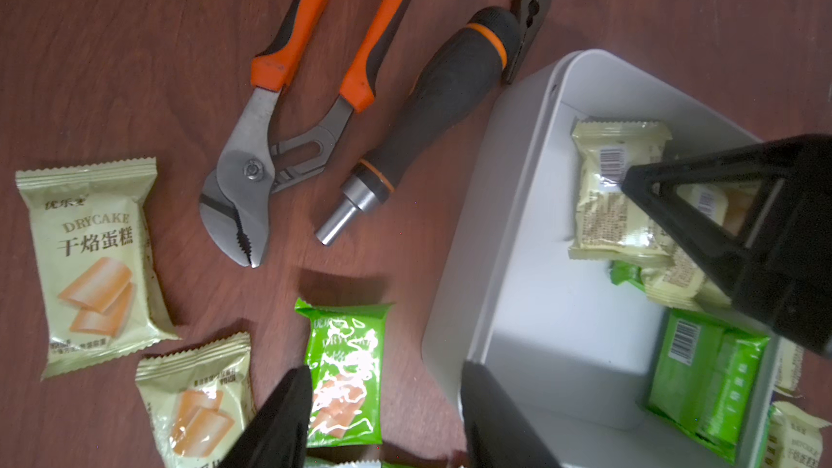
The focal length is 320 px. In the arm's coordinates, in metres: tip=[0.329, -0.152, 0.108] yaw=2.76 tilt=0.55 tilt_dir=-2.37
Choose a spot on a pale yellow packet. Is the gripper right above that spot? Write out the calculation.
Pale yellow packet: at (101, 291)
Spot straight below the gripper: (351, 288)
Offset right in the picture ~ -0.114 m
Offset up in the picture ~ 0.009 m
Picture right, in the arm's axes = (cos(yaw), sin(yaw)) = (cos(2.76), sin(2.76)) = (-0.928, 0.372)
Picture up, in the arm's axes = (-sin(yaw), cos(yaw)) = (-0.372, -0.928)
Move = offset right * picture right + offset up * picture up = -0.114 * (-0.928, 0.372) + 0.009 * (-0.372, -0.928) = (0.102, -0.051) m
Target = tip + move = (0.329, -0.152) + (0.102, -0.051) = (0.431, -0.203) m
Length of the move = sqrt(0.102**2 + (-0.051)**2) = 0.114 m
Lined up (within 0.02 m)? 0.114 >= 0.02, so no
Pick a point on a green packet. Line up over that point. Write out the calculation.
Green packet: at (346, 336)
Spot straight below the gripper: (351, 288)
Offset right in the picture ~ -0.004 m
Offset up in the picture ~ -0.019 m
Picture right, in the arm's axes = (cos(yaw), sin(yaw)) = (cos(2.76), sin(2.76)) = (-0.928, 0.372)
Picture up, in the arm's axes = (-sin(yaw), cos(yaw)) = (-0.372, -0.928)
Move = offset right * picture right + offset up * picture up = -0.004 * (-0.928, 0.372) + (-0.019) * (-0.372, -0.928) = (0.011, 0.016) m
Target = tip + move = (0.329, -0.152) + (0.011, 0.016) = (0.340, -0.136) m
Length of the move = sqrt(0.011**2 + 0.016**2) = 0.019 m
Already lined up (within 0.02 m)? 0.019 < 0.02, so yes
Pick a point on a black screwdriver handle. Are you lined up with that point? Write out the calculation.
Black screwdriver handle: at (462, 71)
Spot straight below the gripper: (351, 288)
Offset right in the picture ~ 0.054 m
Offset up in the picture ~ 0.109 m
Picture right, in the arm's axes = (cos(yaw), sin(yaw)) = (cos(2.76), sin(2.76)) = (-0.928, 0.372)
Picture up, in the arm's axes = (-sin(yaw), cos(yaw)) = (-0.372, -0.928)
Move = offset right * picture right + offset up * picture up = 0.054 * (-0.928, 0.372) + 0.109 * (-0.372, -0.928) = (-0.091, -0.081) m
Target = tip + move = (0.329, -0.152) + (-0.091, -0.081) = (0.238, -0.233) m
Length of the move = sqrt((-0.091)**2 + (-0.081)**2) = 0.122 m
Lined up (within 0.02 m)? 0.122 >= 0.02, so no
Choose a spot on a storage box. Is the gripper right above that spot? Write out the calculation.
Storage box: at (529, 311)
Spot straight below the gripper: (351, 288)
Offset right in the picture ~ 0.118 m
Offset up in the picture ~ -0.022 m
Picture right, in the arm's axes = (cos(yaw), sin(yaw)) = (cos(2.76), sin(2.76)) = (-0.928, 0.372)
Picture up, in the arm's axes = (-sin(yaw), cos(yaw)) = (-0.372, -0.928)
Move = offset right * picture right + offset up * picture up = 0.118 * (-0.928, 0.372) + (-0.022) * (-0.372, -0.928) = (-0.101, 0.064) m
Target = tip + move = (0.329, -0.152) + (-0.101, 0.064) = (0.228, -0.088) m
Length of the move = sqrt((-0.101)**2 + 0.064**2) = 0.120 m
Lined up (within 0.02 m)? 0.120 >= 0.02, so no
